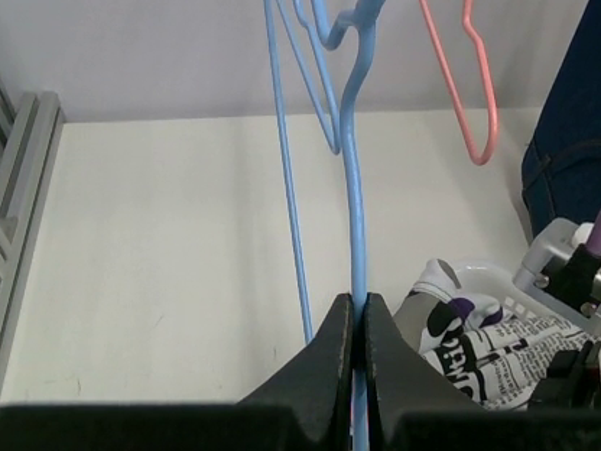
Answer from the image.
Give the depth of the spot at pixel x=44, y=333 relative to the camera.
54.0 cm
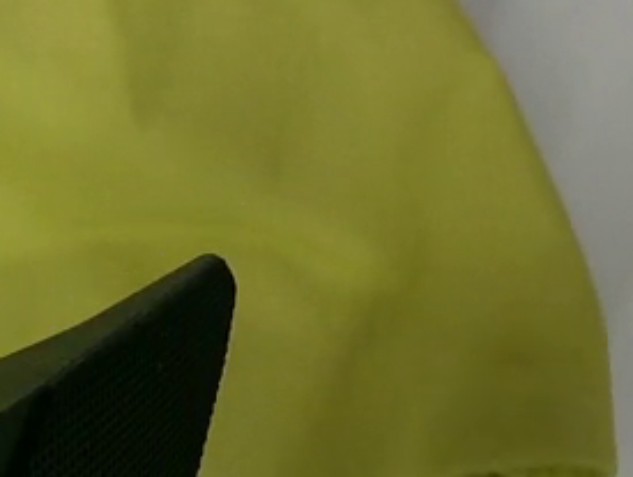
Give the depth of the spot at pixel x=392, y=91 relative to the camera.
28.6 cm
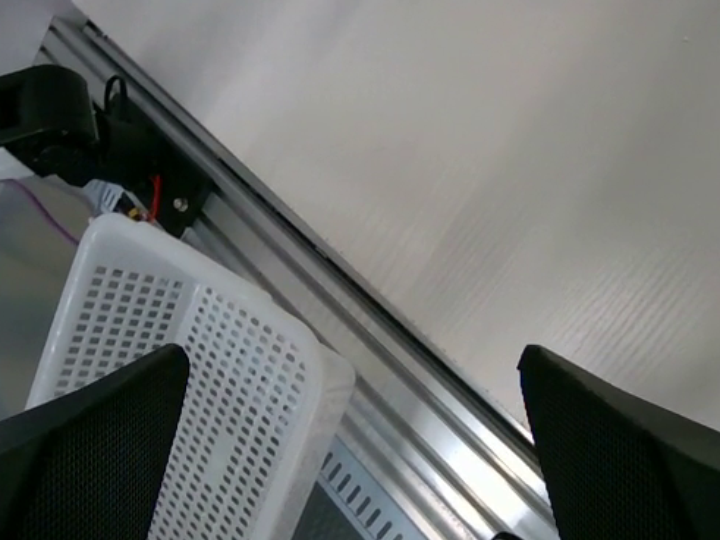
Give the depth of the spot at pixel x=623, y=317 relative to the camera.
34.2 cm
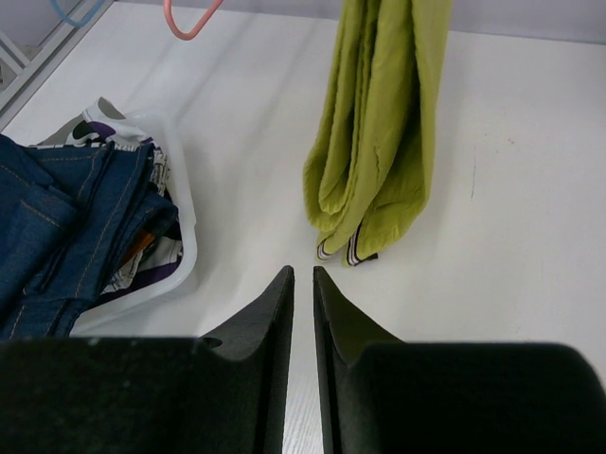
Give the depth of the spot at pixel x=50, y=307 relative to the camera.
28.2 cm
